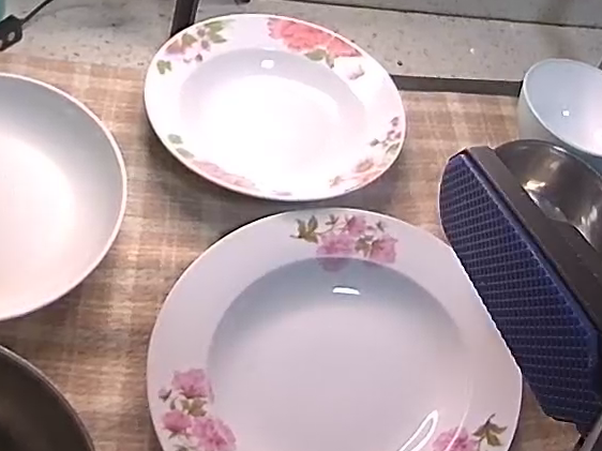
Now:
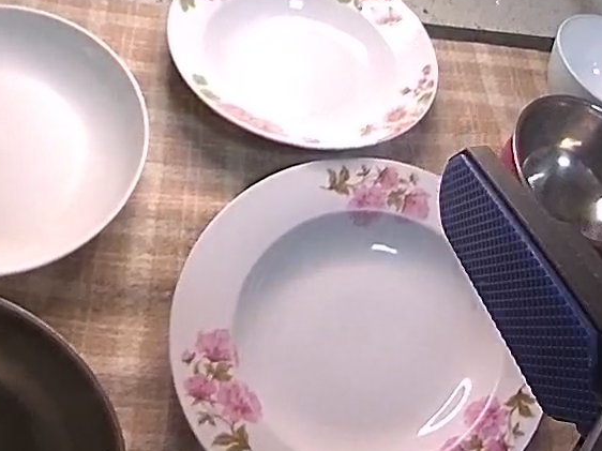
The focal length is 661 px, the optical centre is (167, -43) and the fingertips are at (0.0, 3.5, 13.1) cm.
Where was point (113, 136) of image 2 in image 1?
[94, 192]
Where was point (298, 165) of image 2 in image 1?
[270, 216]
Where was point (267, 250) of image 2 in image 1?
[239, 295]
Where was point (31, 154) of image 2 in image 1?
[19, 210]
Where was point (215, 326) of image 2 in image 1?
[191, 366]
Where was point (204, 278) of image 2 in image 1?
[179, 322]
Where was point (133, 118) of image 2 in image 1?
[113, 175]
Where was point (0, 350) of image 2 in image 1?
out of view
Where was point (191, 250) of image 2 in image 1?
[167, 296]
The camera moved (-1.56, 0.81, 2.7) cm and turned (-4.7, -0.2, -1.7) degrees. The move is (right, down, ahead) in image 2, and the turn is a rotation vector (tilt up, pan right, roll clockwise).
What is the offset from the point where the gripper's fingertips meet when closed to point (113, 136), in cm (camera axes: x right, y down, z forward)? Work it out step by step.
In image 1: (94, 192)
Lens distortion: too large to triangulate
Estimated depth ≈ 36.1 cm
Right of the camera ≈ -3.0 cm
Down from the camera ≈ 10.1 cm
From the fingertips = (right, down, depth) - fingertips = (-3.0, 10.1, 36.1) - (0.0, 3.5, 13.1) = (-3.0, 6.6, 23.0) cm
Between the fingers? no
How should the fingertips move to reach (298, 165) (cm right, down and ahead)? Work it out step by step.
In image 1: (270, 216)
Lens distortion: large, but it mostly cancels out here
With the camera's turn undone = (270, 216) rotated by (4.7, 0.2, 1.7) degrees = (263, 158)
Parallax in x = 263 - 298 = -35 px
Pixels from centre = 263 - 167 = 96 px
Depth = (focal length * move right - pixels from centre * move ahead) / parallax = (661 * (-1.56) - 96 * 2.7) / (-35) = (-1031.16 - 259.2) / (-35) = -1290.36 / (-35) = 36.9 cm
Right of the camera ≈ 7.7 cm
Down from the camera ≈ 12.2 cm
From the fingertips = (right, down, depth) - fingertips = (7.7, 12.2, 36.9) - (0.0, 3.5, 13.1) = (7.7, 8.7, 23.8) cm
Between the fingers? no
